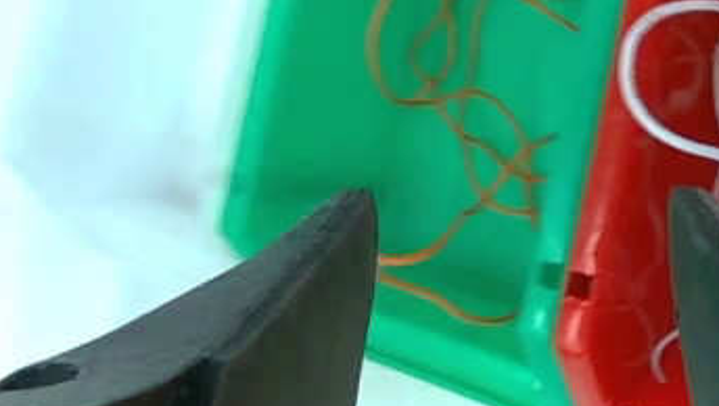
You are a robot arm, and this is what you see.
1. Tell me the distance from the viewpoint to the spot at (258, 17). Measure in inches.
The spot at (258, 17) lies at roughly 12 in from the camera.
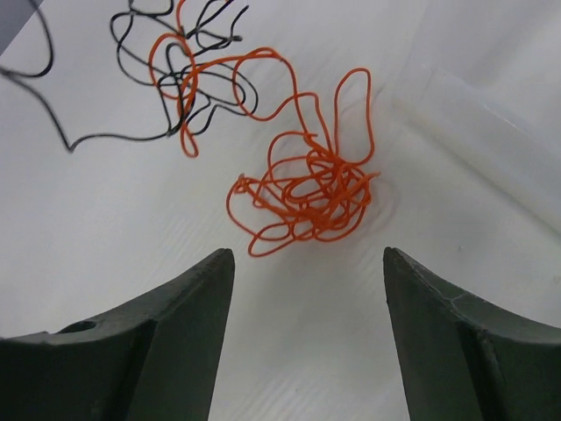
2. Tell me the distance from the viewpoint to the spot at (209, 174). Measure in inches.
The spot at (209, 174) lies at roughly 10 in from the camera.
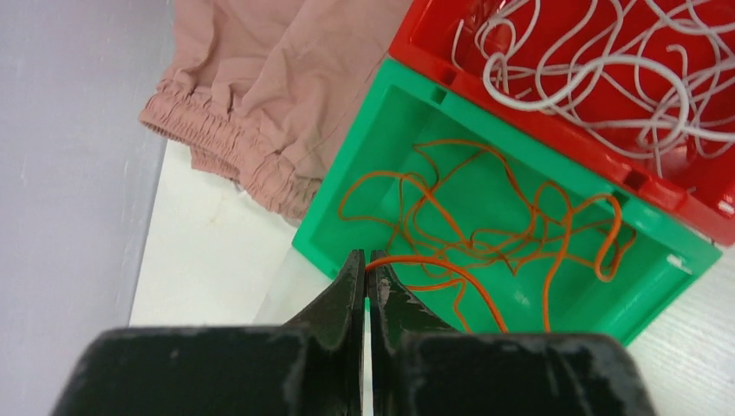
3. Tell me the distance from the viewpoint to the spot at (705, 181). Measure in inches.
The spot at (705, 181) lies at roughly 7 in from the camera.
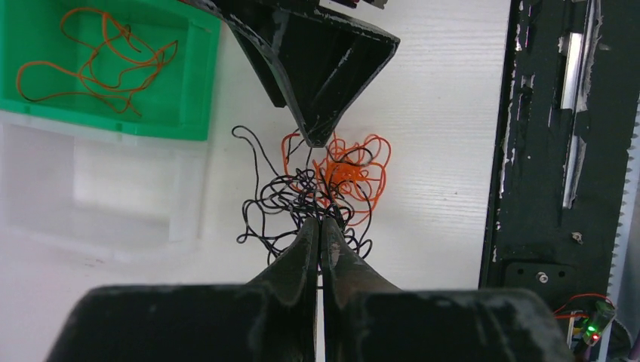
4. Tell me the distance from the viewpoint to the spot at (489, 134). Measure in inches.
The spot at (489, 134) lies at roughly 13 in from the camera.
